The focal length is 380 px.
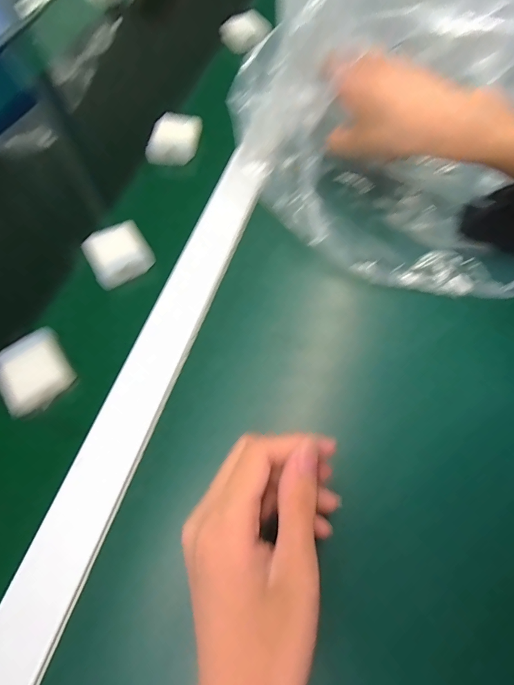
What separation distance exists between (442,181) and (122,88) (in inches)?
51.18

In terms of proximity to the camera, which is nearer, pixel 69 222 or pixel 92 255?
pixel 92 255

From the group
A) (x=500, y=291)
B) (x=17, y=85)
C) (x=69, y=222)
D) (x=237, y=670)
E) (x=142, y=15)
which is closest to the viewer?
(x=237, y=670)

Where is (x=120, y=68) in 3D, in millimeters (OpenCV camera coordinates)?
(-443, -886, 1220)

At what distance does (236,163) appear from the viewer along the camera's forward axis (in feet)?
1.074

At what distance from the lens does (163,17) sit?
1.179 meters

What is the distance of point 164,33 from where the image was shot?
1208mm

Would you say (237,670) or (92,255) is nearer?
(237,670)

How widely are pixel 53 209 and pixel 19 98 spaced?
23.2cm

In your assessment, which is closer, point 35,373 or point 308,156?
point 35,373

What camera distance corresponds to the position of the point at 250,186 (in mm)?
329

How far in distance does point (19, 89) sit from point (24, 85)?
0.53 inches

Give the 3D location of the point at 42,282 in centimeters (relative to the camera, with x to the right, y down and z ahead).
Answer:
(-31.7, -8.9, 55.9)

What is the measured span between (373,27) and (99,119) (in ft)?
3.988

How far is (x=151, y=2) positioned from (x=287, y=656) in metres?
1.563

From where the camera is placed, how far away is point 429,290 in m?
0.308

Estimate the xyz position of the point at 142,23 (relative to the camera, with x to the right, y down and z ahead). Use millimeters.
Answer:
(-358, -994, 1175)

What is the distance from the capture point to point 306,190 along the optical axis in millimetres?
314

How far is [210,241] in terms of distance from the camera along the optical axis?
337 millimetres

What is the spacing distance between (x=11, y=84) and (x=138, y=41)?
87.4 cm

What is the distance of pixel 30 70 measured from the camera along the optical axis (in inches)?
22.52

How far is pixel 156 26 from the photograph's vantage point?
3.904ft

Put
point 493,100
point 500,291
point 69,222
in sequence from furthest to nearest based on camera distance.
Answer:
point 69,222
point 500,291
point 493,100
